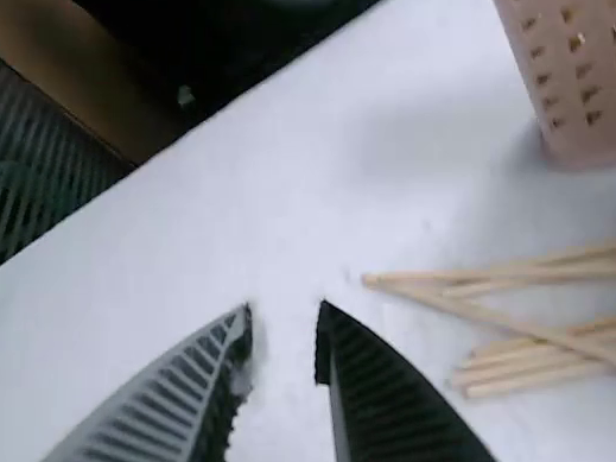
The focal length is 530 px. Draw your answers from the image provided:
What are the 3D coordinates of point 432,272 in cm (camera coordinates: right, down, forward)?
(6.6, 2.2, 28.7)

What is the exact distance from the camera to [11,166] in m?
0.903

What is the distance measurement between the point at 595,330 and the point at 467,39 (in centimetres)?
22.9

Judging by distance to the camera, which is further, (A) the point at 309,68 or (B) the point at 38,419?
(A) the point at 309,68

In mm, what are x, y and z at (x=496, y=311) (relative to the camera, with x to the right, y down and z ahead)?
(88, 38, 258)

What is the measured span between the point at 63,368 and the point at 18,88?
0.768 metres

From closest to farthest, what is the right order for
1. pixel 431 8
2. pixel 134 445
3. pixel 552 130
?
pixel 134 445 → pixel 552 130 → pixel 431 8

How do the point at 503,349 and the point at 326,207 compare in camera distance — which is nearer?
the point at 503,349

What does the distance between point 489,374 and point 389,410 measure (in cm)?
16.5

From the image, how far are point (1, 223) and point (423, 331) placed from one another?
782 millimetres

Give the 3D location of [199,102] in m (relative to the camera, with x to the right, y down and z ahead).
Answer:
(-0.170, -0.202, 0.832)

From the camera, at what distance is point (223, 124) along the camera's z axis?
496mm

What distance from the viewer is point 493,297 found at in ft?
0.866

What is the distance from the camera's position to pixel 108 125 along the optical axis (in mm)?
1124

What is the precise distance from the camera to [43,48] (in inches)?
41.59

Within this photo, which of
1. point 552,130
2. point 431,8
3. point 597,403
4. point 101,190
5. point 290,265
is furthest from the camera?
point 101,190

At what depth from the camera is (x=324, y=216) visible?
35.5 cm

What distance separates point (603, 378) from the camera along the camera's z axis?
22.2 cm

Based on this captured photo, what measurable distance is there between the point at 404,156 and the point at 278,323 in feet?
0.437

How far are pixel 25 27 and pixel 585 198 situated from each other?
1.110 metres

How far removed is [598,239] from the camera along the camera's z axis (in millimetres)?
253

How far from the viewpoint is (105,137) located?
43.75 inches

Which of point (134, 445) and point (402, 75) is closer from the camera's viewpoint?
point (134, 445)
